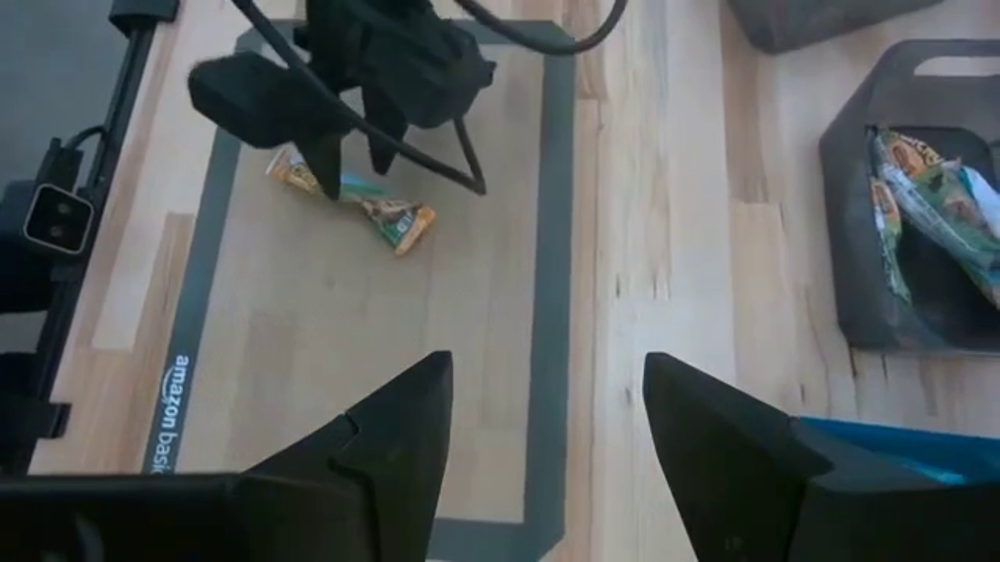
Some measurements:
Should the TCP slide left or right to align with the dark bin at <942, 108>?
right
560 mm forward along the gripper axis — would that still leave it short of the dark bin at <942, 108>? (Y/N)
N
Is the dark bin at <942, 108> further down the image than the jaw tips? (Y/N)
N
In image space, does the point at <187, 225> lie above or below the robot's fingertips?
above
